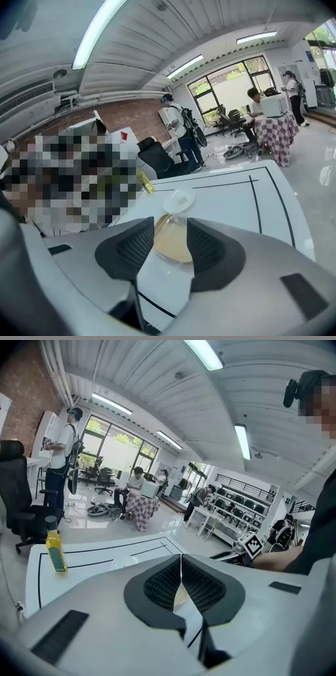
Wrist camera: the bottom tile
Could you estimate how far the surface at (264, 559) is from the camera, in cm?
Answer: Its depth is about 21.2cm.
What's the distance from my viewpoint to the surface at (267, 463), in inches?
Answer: Approximately 80.2in.
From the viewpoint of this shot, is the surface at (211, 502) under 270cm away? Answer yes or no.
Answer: no
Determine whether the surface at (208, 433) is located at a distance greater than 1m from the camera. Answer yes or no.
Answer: yes
